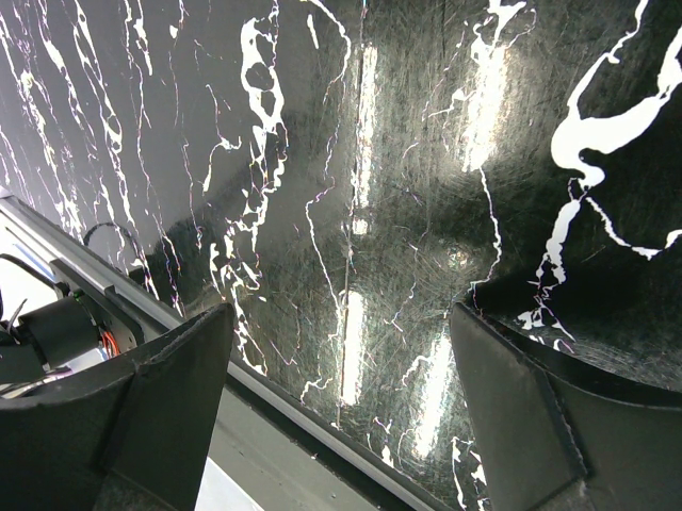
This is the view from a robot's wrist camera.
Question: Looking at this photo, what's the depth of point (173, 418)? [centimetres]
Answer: I'd say 9.7 centimetres.

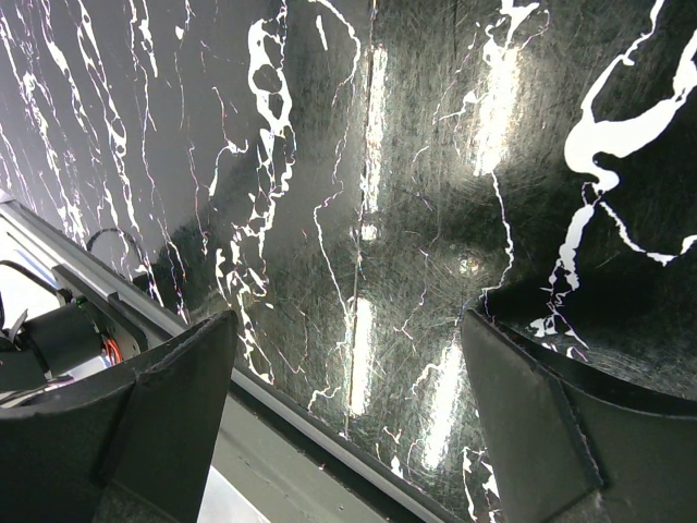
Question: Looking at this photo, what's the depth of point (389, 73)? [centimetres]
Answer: I'd say 13.9 centimetres.

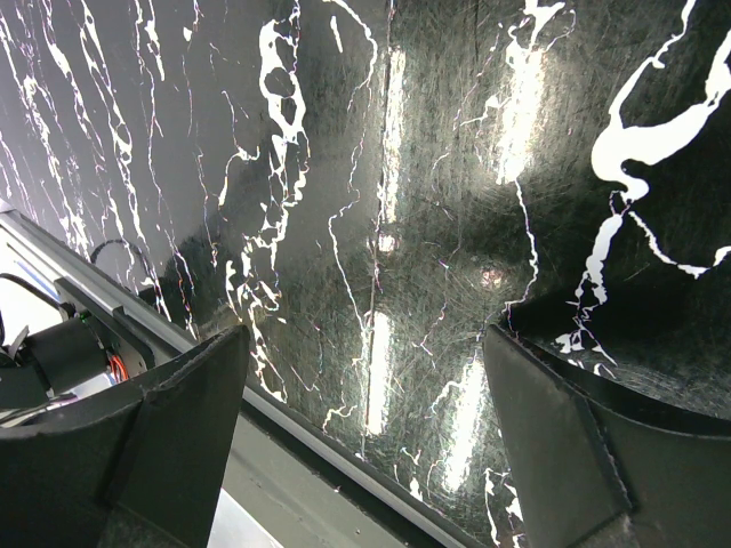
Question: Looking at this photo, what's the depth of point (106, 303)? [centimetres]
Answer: I'd say 42.2 centimetres.

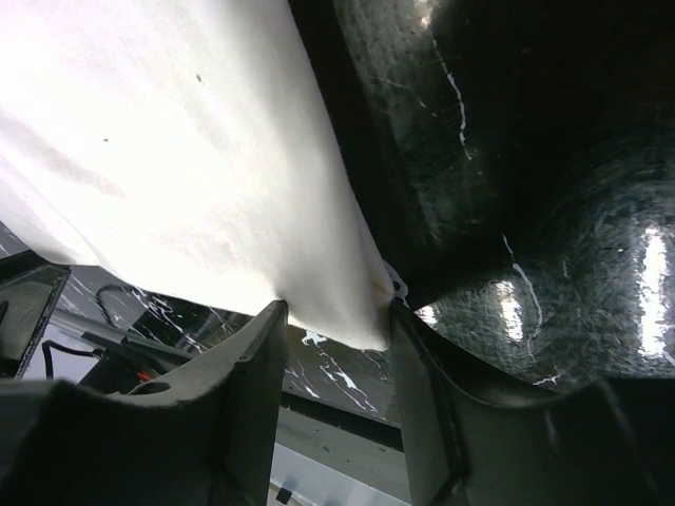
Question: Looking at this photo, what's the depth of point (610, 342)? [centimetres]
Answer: I'd say 11.0 centimetres.

